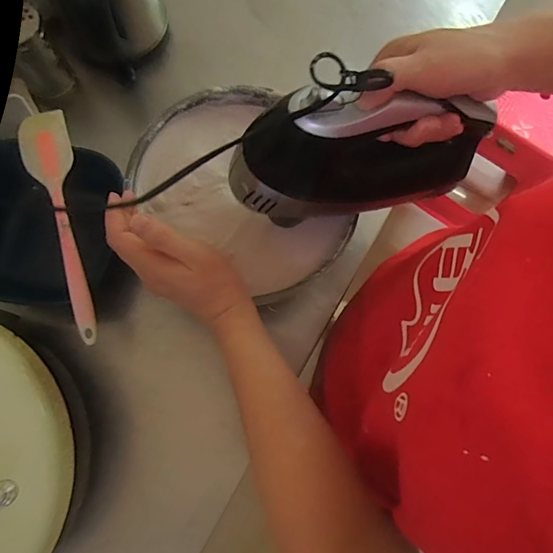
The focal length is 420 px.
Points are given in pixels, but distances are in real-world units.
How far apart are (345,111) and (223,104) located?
0.21m

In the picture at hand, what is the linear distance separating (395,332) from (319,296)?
224 mm

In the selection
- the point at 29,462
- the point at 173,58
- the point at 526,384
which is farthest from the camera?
the point at 173,58

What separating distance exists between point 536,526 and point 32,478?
0.39 metres

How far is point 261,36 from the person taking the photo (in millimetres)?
636

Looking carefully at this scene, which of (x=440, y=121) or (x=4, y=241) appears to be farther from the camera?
(x=4, y=241)

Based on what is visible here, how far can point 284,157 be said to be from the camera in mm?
343

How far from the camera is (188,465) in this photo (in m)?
0.51

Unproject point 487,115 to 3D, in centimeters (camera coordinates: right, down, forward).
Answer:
(16.1, -12.3, 31.9)

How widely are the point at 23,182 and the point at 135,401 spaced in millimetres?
294

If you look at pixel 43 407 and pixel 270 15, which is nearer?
pixel 43 407

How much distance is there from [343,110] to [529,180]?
3.098 ft

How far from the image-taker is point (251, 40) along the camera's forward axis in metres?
0.64

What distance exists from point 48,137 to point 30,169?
0.137 feet

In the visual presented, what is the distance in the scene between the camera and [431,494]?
0.19 metres

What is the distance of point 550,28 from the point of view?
264mm

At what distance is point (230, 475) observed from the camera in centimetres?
51.8

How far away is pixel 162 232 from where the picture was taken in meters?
0.32

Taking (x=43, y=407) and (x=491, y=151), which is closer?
(x=43, y=407)

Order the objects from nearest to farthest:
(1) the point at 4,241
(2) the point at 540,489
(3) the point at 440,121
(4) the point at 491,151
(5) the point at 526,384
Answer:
(2) the point at 540,489 → (5) the point at 526,384 → (3) the point at 440,121 → (1) the point at 4,241 → (4) the point at 491,151

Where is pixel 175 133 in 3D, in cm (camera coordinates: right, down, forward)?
(-10.8, -15.2, 44.6)

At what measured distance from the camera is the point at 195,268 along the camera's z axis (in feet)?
1.07

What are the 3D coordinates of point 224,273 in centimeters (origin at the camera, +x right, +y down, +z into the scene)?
(-4.2, -0.2, 33.9)
